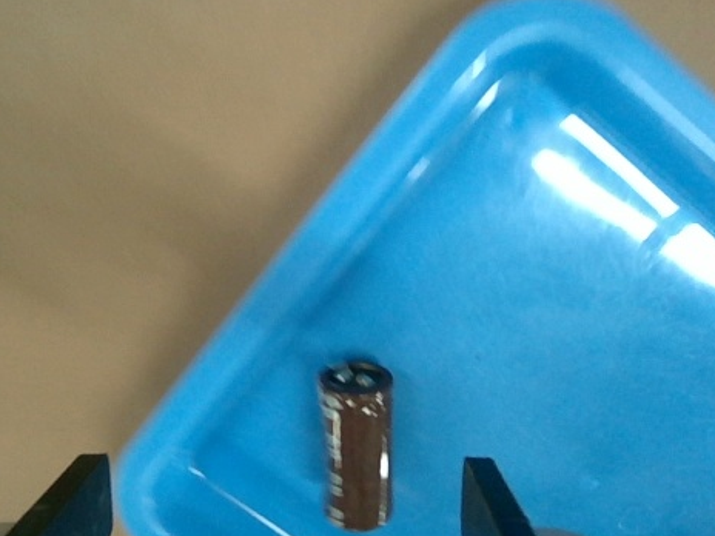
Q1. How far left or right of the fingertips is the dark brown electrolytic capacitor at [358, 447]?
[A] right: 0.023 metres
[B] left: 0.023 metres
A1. [A] right: 0.023 metres

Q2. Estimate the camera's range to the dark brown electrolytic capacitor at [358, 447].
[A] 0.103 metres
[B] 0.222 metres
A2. [B] 0.222 metres

